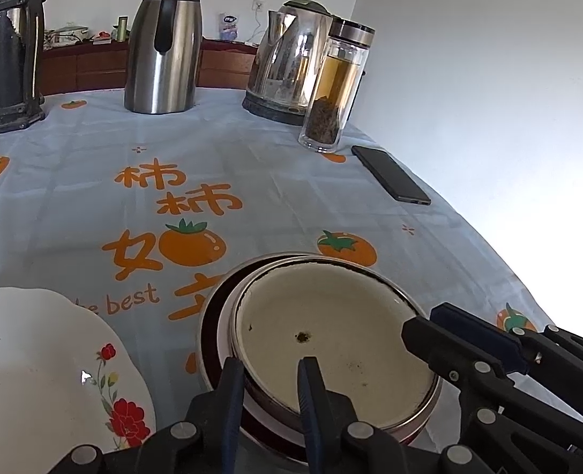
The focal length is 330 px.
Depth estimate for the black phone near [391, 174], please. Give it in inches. Looks like 20 inches.
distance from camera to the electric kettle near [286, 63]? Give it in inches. Its depth is about 22 inches.
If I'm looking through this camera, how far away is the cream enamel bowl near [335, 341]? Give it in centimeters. 17 centimeters, roughly.
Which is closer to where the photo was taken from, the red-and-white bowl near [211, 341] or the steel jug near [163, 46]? Should be the red-and-white bowl.
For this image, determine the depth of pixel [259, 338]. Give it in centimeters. Somewhere near 16 centimeters.
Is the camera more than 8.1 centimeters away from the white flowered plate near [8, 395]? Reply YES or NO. YES
